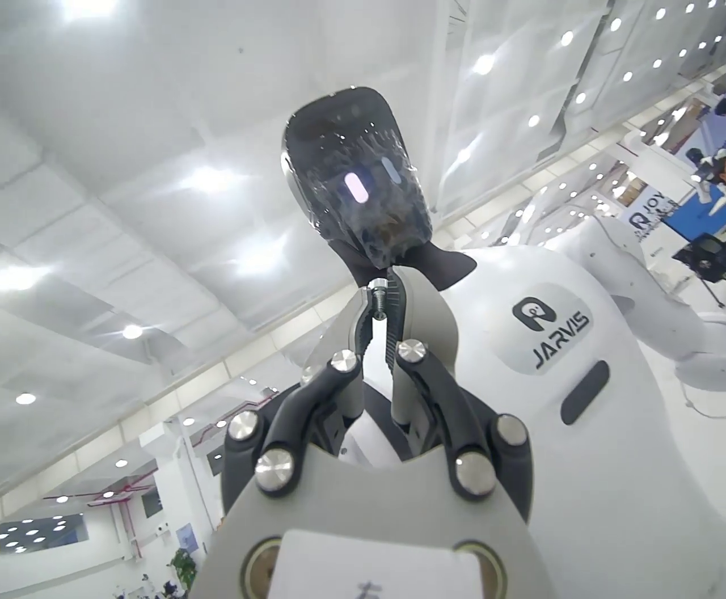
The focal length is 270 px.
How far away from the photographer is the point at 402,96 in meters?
3.556

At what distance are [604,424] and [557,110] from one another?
6.546m

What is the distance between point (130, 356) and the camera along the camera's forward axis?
417.6 centimetres

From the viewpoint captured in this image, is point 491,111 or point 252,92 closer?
point 252,92

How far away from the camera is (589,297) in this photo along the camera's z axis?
25.3 centimetres

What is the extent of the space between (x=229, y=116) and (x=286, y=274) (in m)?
2.507

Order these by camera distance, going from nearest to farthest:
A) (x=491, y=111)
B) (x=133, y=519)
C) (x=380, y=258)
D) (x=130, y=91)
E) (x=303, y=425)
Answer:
(x=303, y=425)
(x=380, y=258)
(x=130, y=91)
(x=491, y=111)
(x=133, y=519)

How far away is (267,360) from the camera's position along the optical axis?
189.93 inches

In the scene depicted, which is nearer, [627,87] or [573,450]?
[573,450]

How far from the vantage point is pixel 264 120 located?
3038 mm

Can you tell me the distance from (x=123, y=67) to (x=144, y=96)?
26.7cm

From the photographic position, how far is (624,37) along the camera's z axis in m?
3.752

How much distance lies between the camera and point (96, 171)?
8.404 ft

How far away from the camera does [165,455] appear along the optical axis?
4.503 m

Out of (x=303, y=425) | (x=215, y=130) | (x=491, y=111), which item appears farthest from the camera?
(x=491, y=111)

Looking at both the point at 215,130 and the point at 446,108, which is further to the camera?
the point at 446,108

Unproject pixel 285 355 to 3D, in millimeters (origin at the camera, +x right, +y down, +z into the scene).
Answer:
(-1633, 1297, 5031)

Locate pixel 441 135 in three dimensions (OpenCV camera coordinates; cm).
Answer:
(106.4, -235.3, 419.8)

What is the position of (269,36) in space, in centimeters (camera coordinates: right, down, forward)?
(-105.1, -249.6, 253.0)

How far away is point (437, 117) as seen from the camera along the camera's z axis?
3949 millimetres

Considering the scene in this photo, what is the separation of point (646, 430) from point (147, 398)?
668.7cm

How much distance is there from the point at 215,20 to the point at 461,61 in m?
2.948

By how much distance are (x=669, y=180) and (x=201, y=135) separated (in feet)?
22.402
